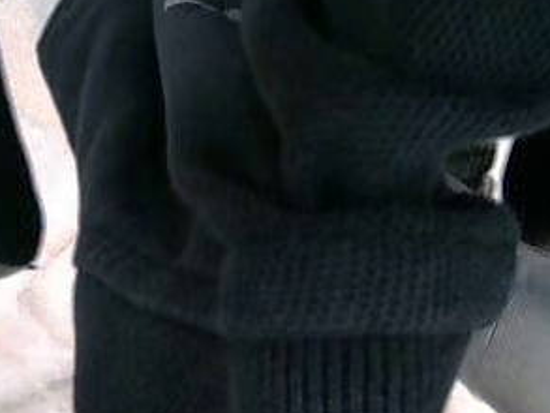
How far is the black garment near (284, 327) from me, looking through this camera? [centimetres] 6.5 cm.
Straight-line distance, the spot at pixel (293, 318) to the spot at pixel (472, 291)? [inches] 0.6 in.
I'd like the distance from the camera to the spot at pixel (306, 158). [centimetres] 6.9 cm.
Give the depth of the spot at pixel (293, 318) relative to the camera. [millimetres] 65 mm.
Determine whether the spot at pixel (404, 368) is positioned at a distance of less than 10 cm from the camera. Yes.
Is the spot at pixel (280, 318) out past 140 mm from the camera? No.
